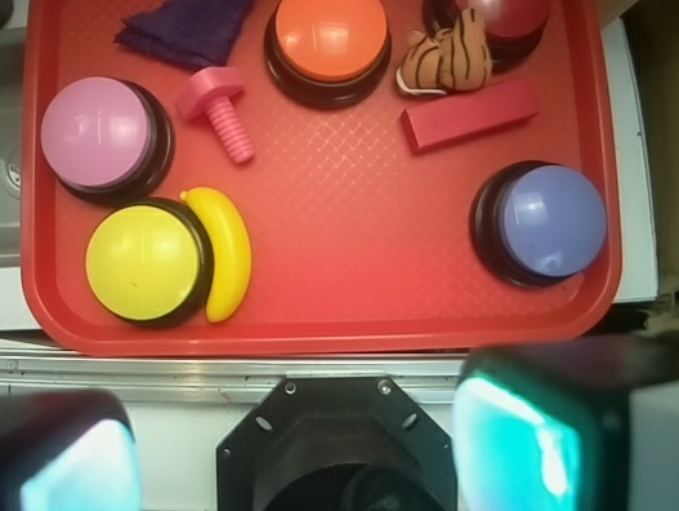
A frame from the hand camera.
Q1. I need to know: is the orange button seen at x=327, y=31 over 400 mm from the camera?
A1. no

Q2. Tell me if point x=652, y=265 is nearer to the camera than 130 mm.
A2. no

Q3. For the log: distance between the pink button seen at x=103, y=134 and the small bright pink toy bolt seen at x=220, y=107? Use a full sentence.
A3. The straight-line distance between the pink button seen at x=103, y=134 and the small bright pink toy bolt seen at x=220, y=107 is 75 mm.

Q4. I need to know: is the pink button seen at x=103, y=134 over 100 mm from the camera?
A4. yes

